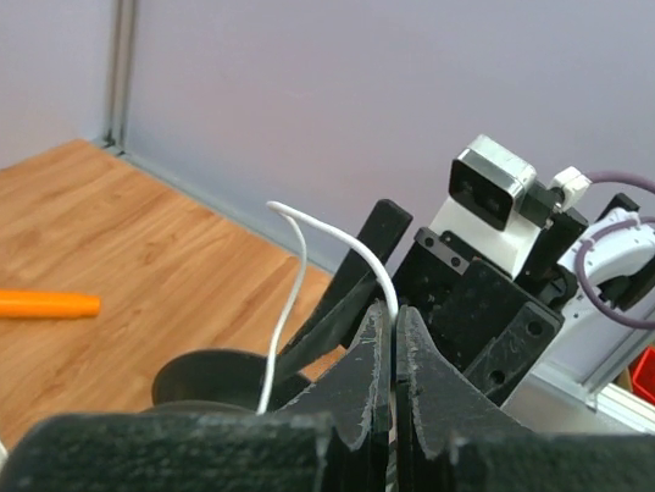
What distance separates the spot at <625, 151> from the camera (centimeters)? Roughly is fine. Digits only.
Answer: 72
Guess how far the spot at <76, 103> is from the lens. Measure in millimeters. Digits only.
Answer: 967
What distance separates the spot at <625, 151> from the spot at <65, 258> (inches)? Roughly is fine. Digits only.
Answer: 32
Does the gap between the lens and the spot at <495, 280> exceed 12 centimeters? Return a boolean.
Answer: True
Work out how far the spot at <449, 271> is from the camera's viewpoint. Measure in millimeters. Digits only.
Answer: 304
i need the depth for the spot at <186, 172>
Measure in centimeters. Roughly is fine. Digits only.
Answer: 108
